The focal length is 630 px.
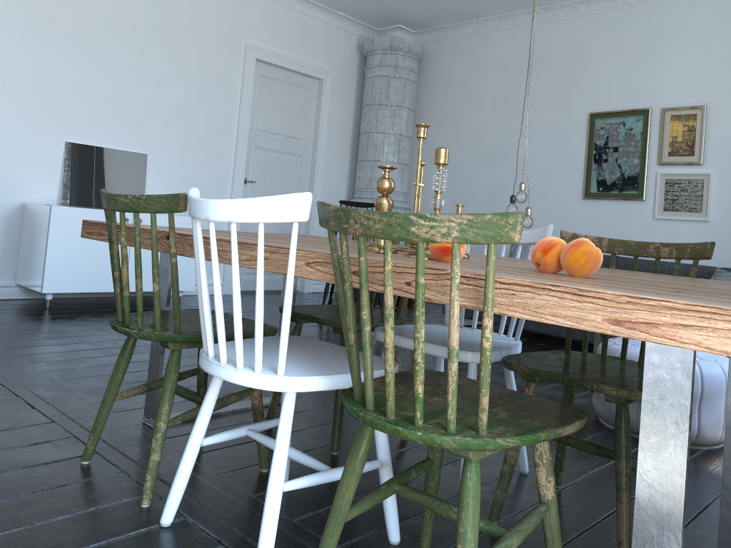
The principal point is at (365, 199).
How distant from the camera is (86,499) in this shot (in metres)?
1.66

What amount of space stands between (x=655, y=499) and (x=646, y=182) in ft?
16.0

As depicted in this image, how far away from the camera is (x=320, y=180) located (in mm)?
6936

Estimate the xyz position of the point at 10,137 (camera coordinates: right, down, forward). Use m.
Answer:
(-2.65, -0.46, 4.69)

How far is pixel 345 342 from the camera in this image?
1269mm

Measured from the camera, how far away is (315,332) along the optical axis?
4.46 m

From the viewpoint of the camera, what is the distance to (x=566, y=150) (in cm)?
605

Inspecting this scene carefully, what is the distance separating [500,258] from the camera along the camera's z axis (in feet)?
6.72

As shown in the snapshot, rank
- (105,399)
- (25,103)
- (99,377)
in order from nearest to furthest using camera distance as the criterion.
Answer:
(105,399) → (99,377) → (25,103)

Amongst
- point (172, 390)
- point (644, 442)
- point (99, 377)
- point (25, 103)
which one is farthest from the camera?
point (25, 103)

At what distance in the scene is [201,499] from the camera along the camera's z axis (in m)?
1.70

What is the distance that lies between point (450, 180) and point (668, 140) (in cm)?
229

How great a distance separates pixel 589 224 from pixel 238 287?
503cm

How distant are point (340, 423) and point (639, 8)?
16.5 ft

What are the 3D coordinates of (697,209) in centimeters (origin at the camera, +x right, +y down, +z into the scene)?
(275, 9, 521)

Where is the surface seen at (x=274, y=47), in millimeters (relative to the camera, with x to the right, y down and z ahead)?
(-934, -1557, 6452)

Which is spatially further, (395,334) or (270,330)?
(395,334)

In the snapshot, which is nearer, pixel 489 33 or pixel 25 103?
pixel 25 103

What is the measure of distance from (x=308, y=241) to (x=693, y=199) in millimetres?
4241

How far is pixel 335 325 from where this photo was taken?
7.19ft

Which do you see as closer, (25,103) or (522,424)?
(522,424)

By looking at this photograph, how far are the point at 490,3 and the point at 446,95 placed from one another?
119cm

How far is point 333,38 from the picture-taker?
278 inches
